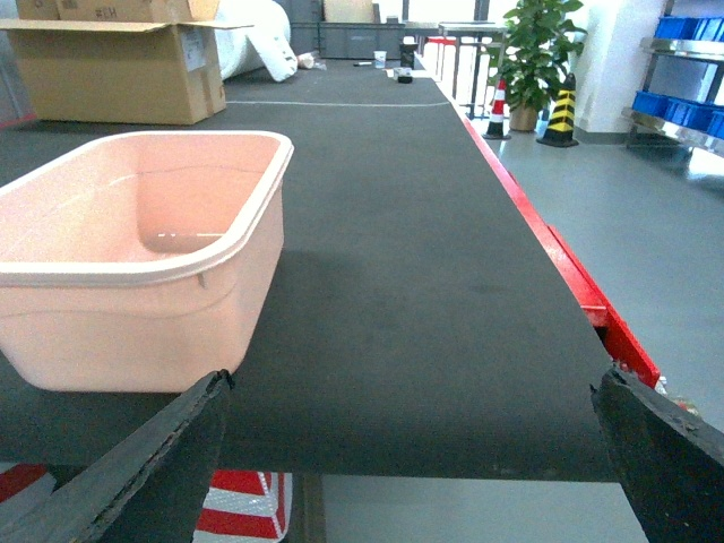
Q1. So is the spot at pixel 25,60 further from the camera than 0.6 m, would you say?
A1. yes

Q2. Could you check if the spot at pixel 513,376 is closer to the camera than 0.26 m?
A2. no

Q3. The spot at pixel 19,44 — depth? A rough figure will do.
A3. roughly 1.18 m

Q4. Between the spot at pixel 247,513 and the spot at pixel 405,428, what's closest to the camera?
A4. the spot at pixel 405,428

